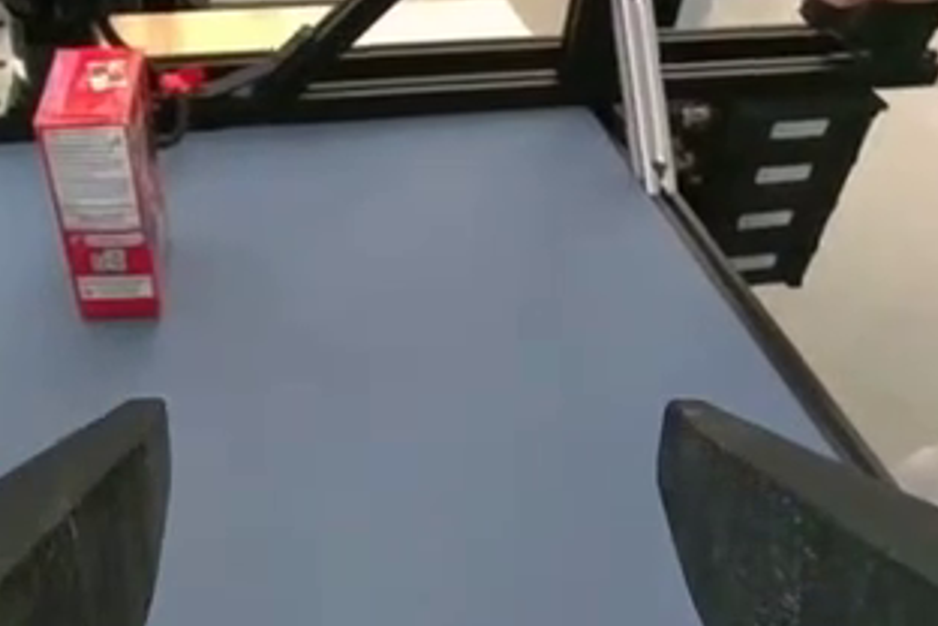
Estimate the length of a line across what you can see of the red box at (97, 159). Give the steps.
Real size ≈ 13.5 cm
Opposite edges: (84, 50), (118, 318)
Size in the image = √((118 - 84)² + (318 - 50)²) = 270 px
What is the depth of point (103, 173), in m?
0.445
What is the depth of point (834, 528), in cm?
7.5
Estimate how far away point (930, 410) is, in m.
1.568
